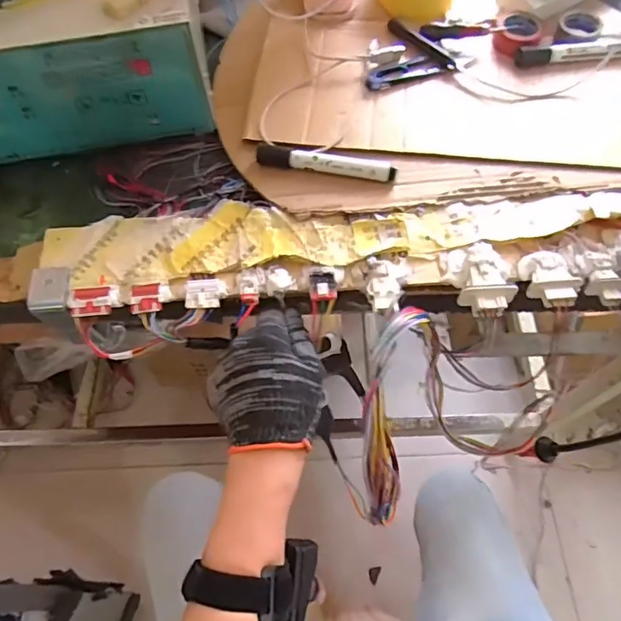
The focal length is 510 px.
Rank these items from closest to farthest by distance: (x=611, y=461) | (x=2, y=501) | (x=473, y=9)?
(x=473, y=9), (x=2, y=501), (x=611, y=461)

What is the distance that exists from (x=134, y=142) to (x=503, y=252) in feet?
1.26

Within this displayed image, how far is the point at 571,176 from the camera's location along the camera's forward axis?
47.9 centimetres

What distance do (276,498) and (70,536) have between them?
0.90 m

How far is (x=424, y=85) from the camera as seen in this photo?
534 millimetres

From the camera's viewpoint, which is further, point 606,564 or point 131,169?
point 606,564

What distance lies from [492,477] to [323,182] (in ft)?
2.87

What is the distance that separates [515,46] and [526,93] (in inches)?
2.40

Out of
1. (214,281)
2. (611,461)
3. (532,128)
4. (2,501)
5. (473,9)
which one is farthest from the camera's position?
(611,461)

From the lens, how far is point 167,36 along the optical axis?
0.43 meters

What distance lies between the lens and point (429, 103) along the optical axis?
1.710 ft

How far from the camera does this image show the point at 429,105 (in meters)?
0.52

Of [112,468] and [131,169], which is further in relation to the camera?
[112,468]

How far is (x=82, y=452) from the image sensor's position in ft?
3.57

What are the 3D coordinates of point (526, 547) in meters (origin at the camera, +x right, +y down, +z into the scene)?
(0.444, 0.486, 1.054)

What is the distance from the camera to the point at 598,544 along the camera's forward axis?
41.59 inches

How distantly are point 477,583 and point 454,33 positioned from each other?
0.61m

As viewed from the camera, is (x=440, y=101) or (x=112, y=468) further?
(x=112, y=468)

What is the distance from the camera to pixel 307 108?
52.0cm

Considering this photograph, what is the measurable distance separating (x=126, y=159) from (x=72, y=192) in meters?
0.06

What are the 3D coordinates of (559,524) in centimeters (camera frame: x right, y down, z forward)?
(51.8, 44.5, 106.9)

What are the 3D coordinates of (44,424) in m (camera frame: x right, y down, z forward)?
(-0.620, 0.266, 1.197)

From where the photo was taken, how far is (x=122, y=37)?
431 mm
